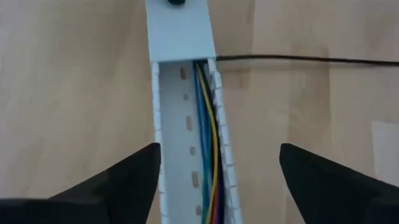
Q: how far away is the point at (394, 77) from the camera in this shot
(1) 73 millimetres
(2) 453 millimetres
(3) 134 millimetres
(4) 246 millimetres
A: (4)
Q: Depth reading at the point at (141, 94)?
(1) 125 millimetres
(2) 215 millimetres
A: (2)
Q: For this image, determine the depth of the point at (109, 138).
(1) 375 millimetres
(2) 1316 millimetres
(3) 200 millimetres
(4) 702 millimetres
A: (3)
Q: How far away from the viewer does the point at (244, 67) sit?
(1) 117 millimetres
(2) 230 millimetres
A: (2)
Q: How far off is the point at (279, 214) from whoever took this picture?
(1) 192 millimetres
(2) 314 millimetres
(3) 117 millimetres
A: (1)
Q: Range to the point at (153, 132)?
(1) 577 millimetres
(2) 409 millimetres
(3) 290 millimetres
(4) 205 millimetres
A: (4)
